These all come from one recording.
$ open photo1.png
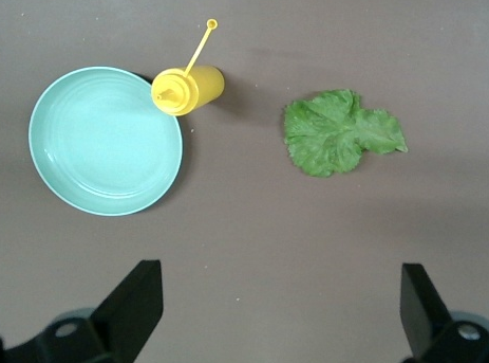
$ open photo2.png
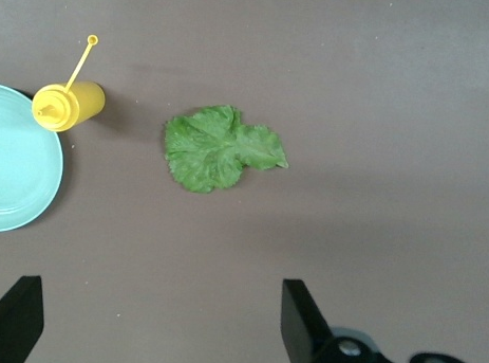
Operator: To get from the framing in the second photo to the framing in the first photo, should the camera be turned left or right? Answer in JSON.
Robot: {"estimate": "left"}
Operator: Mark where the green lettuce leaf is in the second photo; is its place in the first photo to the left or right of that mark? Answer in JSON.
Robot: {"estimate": "right"}
